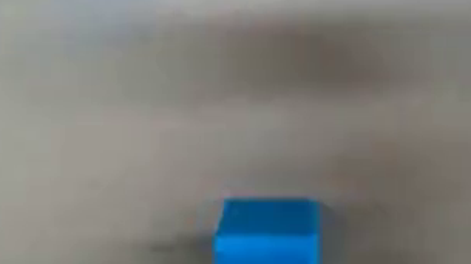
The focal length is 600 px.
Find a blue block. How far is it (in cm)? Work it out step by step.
Position in the image: (267, 263)
Opposite edges: (213, 262), (321, 262)
Apparent size = 321 − 213 = 108 px
True size ≈ 3.6 cm
Depth = focal length × true size / apparent size = 600 × 3.6 / 108 = 20.0 cm
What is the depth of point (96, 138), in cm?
22.3
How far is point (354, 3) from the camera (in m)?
0.206
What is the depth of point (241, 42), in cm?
21.1
